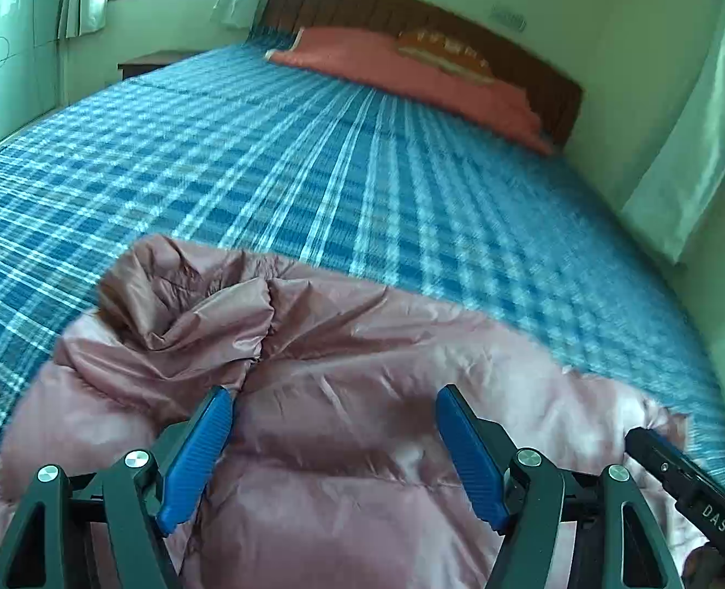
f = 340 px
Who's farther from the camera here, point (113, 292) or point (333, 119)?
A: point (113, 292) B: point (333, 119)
B
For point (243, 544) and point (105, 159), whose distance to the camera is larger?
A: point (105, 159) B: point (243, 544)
A
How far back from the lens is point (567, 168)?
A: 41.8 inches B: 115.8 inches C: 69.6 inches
A
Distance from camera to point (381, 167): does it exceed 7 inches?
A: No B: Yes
B
